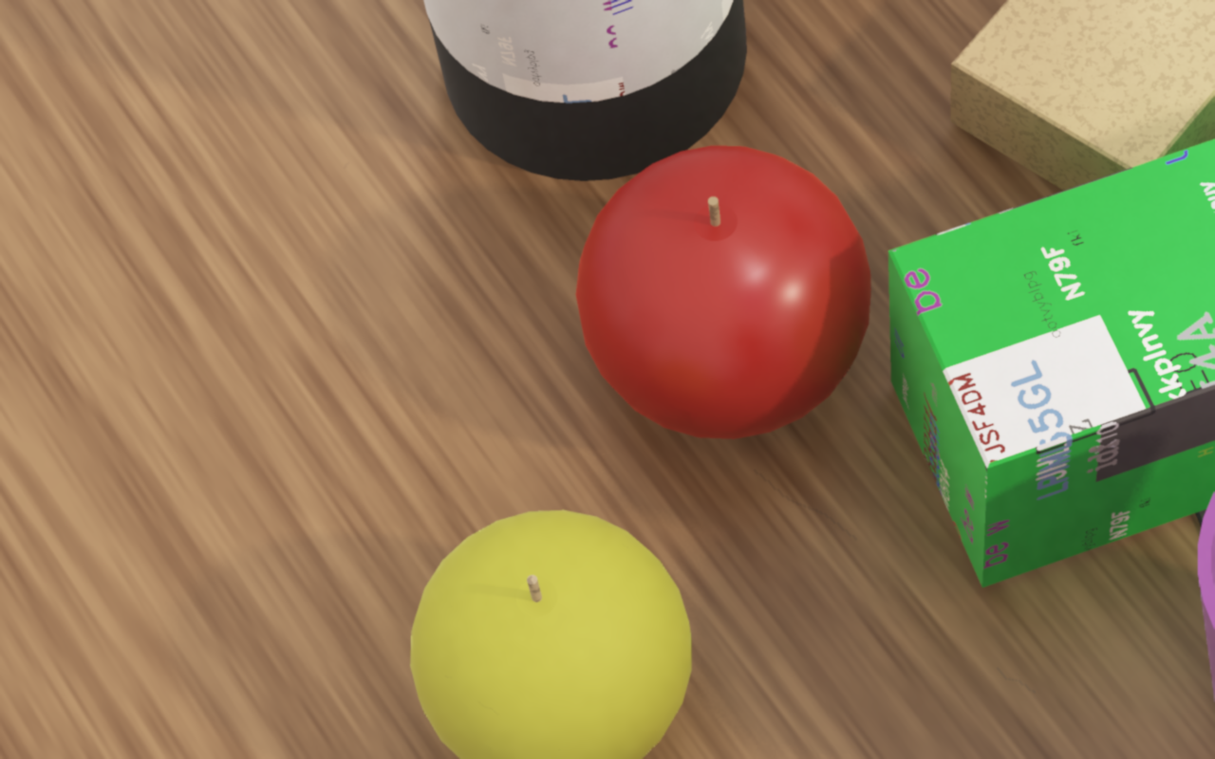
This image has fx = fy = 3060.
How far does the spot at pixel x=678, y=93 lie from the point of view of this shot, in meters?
0.834

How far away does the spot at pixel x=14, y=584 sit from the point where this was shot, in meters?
0.814

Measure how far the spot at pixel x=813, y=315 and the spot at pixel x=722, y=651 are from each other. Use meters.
0.091

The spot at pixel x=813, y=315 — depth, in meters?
0.765

